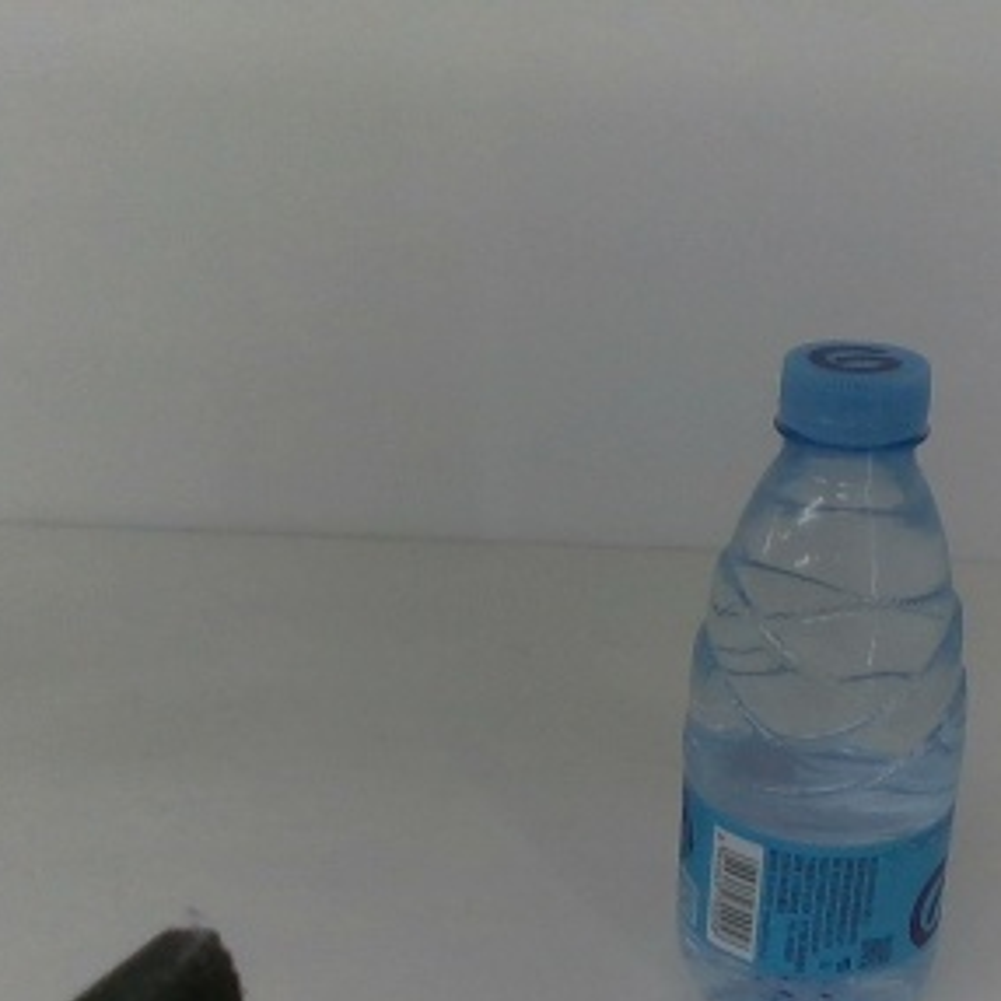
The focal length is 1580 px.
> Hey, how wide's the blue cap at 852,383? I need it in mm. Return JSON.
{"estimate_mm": 30}
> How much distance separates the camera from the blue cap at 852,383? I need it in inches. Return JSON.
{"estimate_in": 12.8}
